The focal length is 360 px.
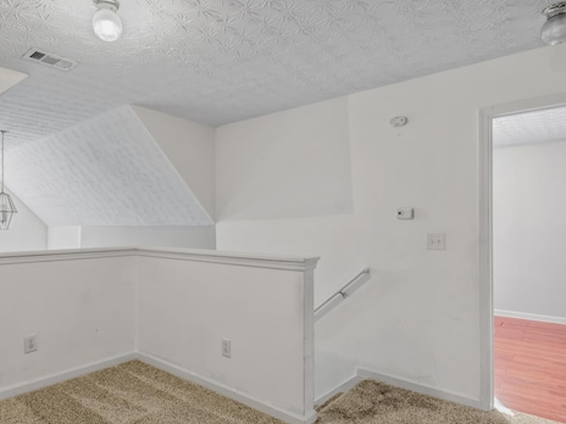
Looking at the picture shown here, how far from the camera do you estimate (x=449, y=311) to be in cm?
270

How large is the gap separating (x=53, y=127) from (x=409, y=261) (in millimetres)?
3836

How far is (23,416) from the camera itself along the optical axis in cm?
202

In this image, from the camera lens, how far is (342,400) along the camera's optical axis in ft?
8.28

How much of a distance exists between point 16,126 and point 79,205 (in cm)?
184

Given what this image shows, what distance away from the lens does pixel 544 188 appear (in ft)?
16.5

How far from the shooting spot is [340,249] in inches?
126

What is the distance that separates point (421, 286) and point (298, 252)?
1.12 meters

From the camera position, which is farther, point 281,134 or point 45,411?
point 281,134

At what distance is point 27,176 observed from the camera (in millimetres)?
5224

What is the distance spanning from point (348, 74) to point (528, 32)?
103 centimetres

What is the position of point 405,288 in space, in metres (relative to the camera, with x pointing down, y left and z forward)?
(0.58, -0.91, 2.86)

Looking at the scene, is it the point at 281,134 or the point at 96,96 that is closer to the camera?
the point at 96,96

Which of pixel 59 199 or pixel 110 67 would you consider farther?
pixel 59 199

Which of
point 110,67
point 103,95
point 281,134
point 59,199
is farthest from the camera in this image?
point 59,199

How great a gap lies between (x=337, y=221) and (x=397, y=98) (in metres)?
1.08

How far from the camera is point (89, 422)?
6.57 ft

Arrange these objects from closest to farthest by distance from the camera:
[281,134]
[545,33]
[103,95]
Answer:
[545,33], [103,95], [281,134]

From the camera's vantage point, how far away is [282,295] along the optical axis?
221 cm

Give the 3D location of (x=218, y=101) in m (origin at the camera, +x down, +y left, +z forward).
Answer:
(-0.99, 0.59, 3.24)

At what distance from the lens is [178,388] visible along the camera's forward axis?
8.21ft

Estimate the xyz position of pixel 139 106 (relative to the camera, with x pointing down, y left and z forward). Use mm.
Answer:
(-999, 1365, 3329)

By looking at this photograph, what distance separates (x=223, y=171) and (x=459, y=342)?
8.92 feet
